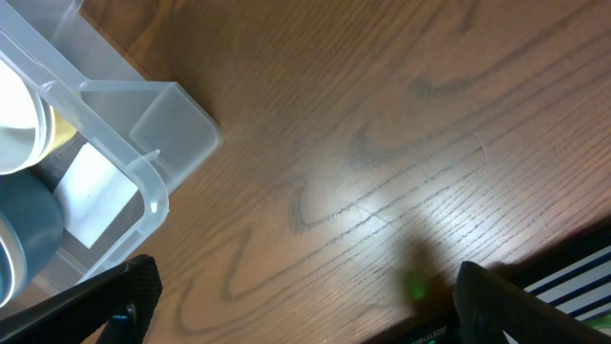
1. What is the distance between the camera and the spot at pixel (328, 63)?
~0.254 meters
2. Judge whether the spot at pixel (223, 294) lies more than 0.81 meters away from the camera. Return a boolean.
False
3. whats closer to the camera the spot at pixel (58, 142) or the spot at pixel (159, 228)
The spot at pixel (58, 142)
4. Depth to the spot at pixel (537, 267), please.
~0.284 meters
